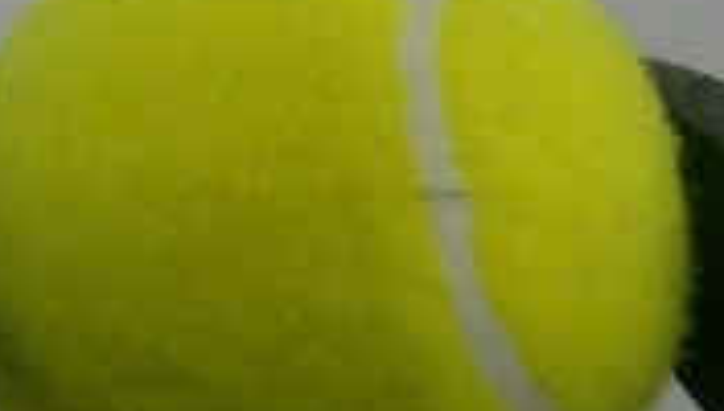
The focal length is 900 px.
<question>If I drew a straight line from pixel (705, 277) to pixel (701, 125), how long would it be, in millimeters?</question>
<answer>15mm.</answer>
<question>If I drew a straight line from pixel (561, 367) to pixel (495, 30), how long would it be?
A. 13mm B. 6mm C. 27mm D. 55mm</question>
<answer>C</answer>
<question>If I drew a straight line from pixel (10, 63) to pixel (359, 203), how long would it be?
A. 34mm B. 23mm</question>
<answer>A</answer>
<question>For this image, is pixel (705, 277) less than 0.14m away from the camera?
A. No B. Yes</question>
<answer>B</answer>
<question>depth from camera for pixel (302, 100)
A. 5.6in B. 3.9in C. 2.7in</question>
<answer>C</answer>
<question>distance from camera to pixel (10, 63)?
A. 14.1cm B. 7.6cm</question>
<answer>B</answer>
